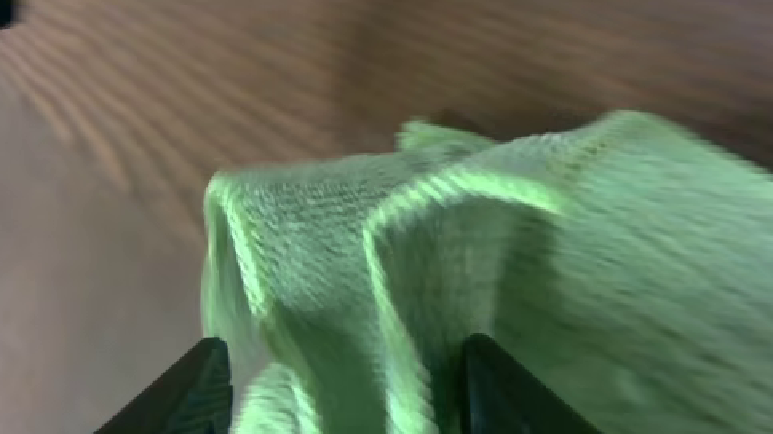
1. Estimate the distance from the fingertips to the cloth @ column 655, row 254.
Around 7.8 cm
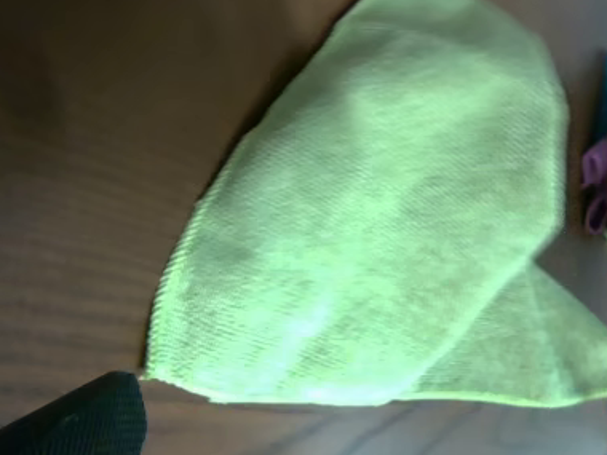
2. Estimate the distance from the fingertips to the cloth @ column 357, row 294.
Around 12.3 cm
